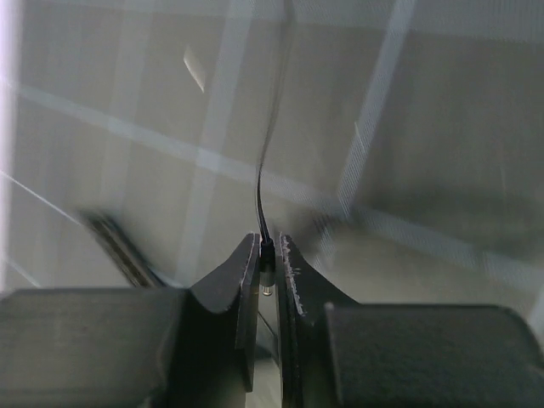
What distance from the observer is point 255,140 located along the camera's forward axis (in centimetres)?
22.2

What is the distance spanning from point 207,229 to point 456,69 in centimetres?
18.5

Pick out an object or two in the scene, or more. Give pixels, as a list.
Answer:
- thin black cord (260, 209)
- plug (267, 265)

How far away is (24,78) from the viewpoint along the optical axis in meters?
0.37

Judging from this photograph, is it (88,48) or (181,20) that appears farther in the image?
(88,48)

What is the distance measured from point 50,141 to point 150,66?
0.549 feet

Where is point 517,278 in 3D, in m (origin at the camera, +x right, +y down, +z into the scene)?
(0.114, 0.035, 0.154)

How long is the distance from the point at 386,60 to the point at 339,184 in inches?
2.79

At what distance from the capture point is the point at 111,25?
11.20 inches

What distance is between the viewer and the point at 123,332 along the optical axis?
3.7 centimetres

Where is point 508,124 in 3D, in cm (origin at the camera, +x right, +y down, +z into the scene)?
(10.8, -3.6, 15.1)

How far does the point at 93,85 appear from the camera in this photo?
304 millimetres

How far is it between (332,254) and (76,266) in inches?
11.21

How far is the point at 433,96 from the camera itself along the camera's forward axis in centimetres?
16.6

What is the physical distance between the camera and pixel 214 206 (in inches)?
9.61

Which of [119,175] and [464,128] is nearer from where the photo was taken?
[464,128]

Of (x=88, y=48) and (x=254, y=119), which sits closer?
(x=254, y=119)

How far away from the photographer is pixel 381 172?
18.2 centimetres
